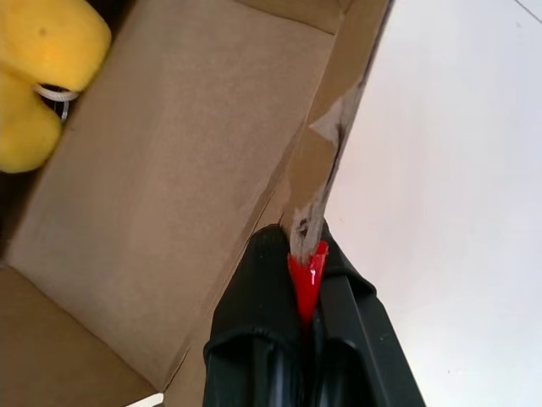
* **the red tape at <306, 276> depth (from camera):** 6 cm
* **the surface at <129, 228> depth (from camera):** 17 cm
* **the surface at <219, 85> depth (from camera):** 16 cm
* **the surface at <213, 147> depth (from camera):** 16 cm
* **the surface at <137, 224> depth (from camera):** 17 cm
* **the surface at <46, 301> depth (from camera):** 18 cm
